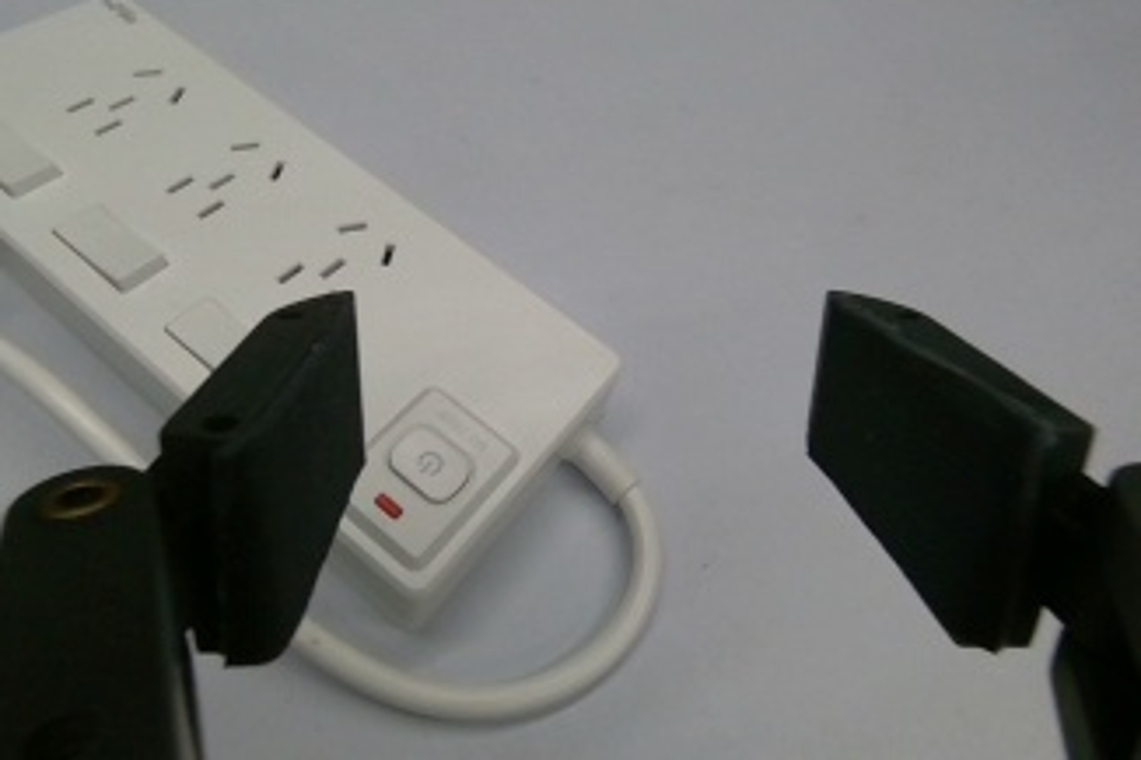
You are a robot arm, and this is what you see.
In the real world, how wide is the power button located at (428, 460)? About 1.8 cm.
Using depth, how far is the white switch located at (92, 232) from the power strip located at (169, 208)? About 2.0 cm.
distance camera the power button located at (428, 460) About 17.8 cm.
